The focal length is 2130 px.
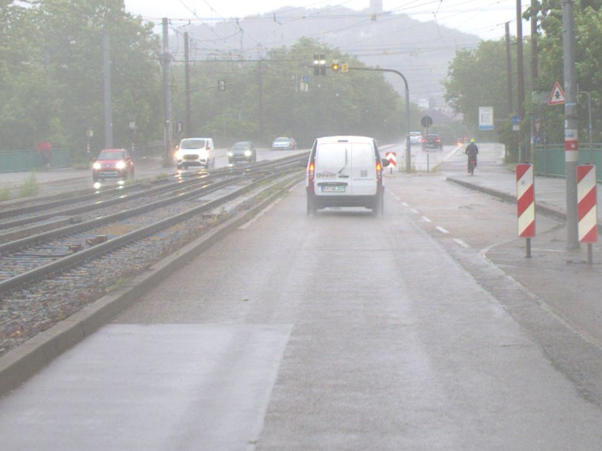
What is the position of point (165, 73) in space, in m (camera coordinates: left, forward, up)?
(1.98, 31.37, 2.21)

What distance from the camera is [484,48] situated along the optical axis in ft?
90.9

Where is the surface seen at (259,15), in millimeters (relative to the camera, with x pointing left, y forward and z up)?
(609, 31455, 3075)

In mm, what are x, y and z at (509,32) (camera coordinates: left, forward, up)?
(-2656, 27092, 2444)

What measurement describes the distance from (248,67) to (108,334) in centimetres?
1506

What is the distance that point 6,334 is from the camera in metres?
16.6

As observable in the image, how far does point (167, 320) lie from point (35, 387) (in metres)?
4.99

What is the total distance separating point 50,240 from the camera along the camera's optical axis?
111 feet

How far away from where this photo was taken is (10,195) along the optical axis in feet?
200

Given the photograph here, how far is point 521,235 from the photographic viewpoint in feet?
95.9

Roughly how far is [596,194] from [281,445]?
1719 cm

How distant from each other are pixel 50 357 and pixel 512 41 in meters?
14.3

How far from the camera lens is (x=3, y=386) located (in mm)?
12557

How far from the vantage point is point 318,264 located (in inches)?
1041

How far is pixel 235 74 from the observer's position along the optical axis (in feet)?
103

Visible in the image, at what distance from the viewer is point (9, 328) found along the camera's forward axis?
56.8 feet
